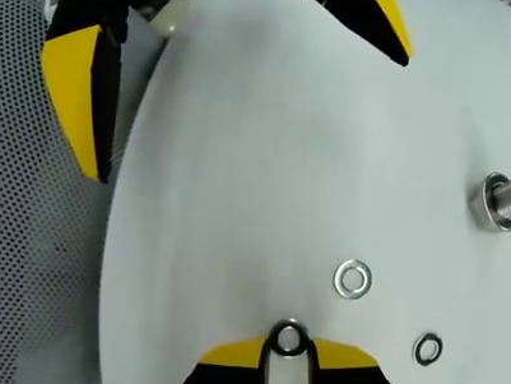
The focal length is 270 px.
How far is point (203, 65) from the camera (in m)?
0.162
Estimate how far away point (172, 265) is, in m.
0.134
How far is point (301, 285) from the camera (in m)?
0.131
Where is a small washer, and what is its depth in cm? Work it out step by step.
Location: (349, 267)
Opposite edges: (352, 259), (352, 299)
Size in the image = 299 - 259 = 40 px
Real size: about 2.0 cm
Depth = focal length * real size / size in the image = 270 * 2.0 / 40 = 13.5 cm
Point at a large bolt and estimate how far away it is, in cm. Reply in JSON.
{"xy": [500, 204], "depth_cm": 11.5}
